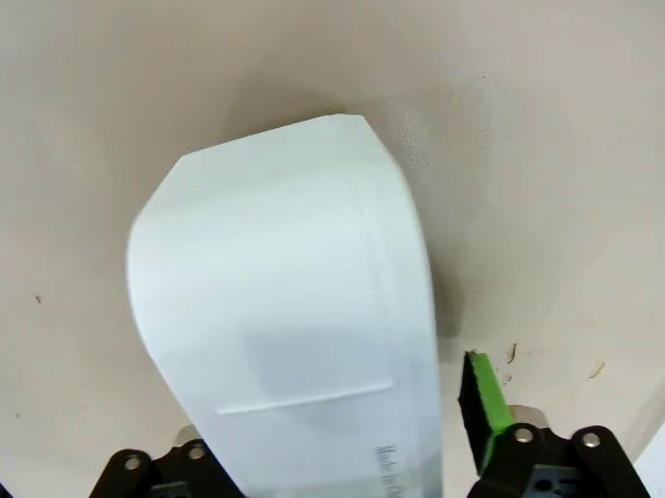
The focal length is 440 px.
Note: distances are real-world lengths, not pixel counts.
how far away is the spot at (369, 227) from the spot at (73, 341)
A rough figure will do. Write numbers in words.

six inches

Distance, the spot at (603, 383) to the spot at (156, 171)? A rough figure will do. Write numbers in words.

nine inches

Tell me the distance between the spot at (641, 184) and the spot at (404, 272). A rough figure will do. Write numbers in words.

five inches

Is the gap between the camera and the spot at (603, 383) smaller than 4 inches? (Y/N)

N

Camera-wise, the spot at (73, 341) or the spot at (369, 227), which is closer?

the spot at (369, 227)

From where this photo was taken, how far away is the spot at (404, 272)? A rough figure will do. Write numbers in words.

three inches

